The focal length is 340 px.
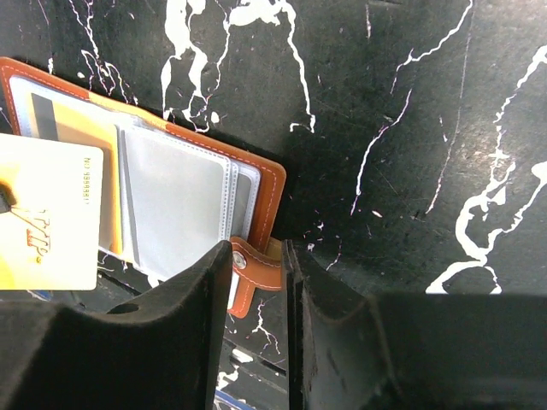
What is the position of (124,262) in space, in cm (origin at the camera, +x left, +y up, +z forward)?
(9.9, -3.6, 22.2)

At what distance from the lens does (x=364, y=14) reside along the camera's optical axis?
10.6 centimetres

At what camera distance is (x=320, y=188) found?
143mm

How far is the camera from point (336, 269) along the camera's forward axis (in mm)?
161

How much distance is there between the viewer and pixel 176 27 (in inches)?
5.12

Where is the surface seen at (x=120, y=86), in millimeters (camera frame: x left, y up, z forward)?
(71, 56, 153)

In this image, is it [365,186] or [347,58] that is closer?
[347,58]

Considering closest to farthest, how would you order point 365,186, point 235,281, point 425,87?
point 425,87
point 365,186
point 235,281

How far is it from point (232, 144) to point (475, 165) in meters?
0.10

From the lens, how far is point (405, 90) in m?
0.11

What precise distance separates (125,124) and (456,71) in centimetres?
13.3

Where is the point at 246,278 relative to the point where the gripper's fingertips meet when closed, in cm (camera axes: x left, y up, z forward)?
(0.5, -1.7, 1.2)

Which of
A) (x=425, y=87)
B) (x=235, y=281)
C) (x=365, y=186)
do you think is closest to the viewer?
(x=425, y=87)

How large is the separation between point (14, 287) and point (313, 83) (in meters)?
0.18

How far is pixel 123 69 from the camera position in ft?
0.49

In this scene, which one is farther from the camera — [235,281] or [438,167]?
[235,281]

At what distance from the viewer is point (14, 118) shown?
0.18m

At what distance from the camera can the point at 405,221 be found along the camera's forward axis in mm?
136

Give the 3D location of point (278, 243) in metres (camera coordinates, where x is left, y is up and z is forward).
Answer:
(-0.002, -0.017, 0.161)

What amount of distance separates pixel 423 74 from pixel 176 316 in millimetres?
103

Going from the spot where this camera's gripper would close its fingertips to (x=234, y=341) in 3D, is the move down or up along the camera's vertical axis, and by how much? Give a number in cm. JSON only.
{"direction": "down", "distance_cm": 7.2}

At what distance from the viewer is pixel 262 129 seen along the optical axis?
139mm

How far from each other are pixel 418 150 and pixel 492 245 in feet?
0.16

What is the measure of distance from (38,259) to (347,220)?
0.509 feet

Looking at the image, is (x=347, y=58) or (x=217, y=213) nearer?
(x=347, y=58)

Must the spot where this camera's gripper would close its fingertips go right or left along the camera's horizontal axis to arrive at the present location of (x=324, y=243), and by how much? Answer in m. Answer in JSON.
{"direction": "right", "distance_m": 0.031}

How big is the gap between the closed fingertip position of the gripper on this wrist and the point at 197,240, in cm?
3.5
